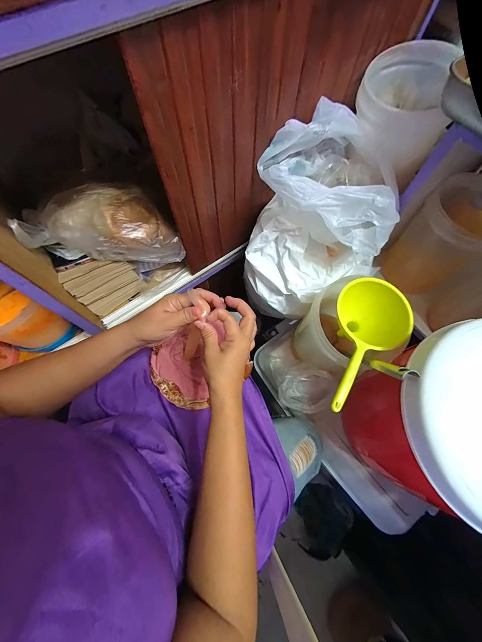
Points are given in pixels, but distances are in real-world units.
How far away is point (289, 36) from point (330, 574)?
1.198 meters

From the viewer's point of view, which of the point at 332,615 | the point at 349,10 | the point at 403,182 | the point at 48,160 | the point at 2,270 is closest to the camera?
the point at 2,270

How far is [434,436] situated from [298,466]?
0.224 metres

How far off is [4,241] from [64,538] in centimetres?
34.0

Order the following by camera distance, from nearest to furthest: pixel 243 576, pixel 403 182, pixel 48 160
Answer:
1. pixel 243 576
2. pixel 403 182
3. pixel 48 160

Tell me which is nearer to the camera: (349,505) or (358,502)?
(358,502)

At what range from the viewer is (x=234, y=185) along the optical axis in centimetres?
46.1

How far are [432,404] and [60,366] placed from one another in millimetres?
477

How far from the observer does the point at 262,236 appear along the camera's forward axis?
51.6 centimetres

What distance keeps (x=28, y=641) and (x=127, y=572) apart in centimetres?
6.5

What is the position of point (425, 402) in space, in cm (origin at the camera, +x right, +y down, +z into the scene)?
(24.1, 10.6, 33.5)

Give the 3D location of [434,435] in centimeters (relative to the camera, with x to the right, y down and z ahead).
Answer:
(24.5, 14.5, 32.5)

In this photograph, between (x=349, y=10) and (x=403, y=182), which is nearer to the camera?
(x=349, y=10)

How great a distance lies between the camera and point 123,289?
0.540 meters

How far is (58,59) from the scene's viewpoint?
404 millimetres

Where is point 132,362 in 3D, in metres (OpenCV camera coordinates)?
(-0.201, 0.077, 0.476)

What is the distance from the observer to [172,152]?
33.6cm

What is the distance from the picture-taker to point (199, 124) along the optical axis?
334 millimetres

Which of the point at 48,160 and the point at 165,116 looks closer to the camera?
the point at 165,116

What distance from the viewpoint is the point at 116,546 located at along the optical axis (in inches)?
7.15

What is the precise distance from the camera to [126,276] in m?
0.517

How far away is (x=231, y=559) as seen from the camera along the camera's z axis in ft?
0.810

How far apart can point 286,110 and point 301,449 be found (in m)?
0.571
